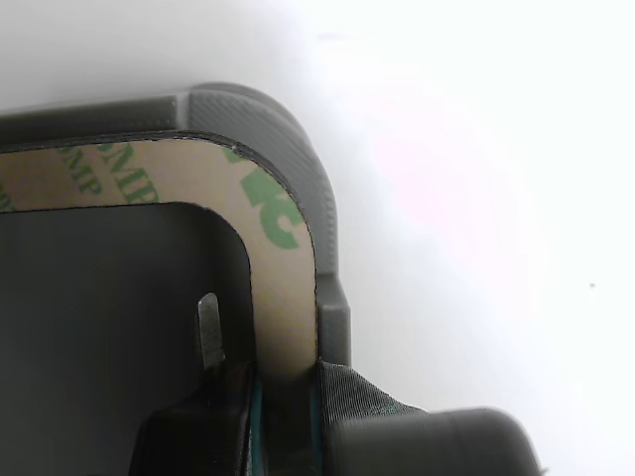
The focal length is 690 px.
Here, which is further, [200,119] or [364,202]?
[364,202]

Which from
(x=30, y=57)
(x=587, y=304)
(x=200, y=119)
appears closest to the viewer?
(x=200, y=119)

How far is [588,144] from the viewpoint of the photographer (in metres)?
0.210

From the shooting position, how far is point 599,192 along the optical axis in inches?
8.49

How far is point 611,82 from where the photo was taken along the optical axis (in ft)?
0.672

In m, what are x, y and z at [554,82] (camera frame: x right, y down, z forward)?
(0.073, -0.055, 0.203)

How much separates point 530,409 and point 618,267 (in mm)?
62

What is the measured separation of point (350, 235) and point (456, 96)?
54 millimetres

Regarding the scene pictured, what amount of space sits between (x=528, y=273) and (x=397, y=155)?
61 millimetres

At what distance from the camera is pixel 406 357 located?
0.226 metres

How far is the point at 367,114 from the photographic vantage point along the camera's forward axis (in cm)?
20.1

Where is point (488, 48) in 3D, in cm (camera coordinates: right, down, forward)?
(5.0, -6.4, 19.8)

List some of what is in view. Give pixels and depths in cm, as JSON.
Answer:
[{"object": "holder", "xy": [298, 159], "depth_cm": 15.1}]

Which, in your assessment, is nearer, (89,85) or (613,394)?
(89,85)

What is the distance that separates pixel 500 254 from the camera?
0.716 ft

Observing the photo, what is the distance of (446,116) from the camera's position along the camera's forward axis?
0.204 metres

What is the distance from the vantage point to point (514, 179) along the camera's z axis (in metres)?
0.212
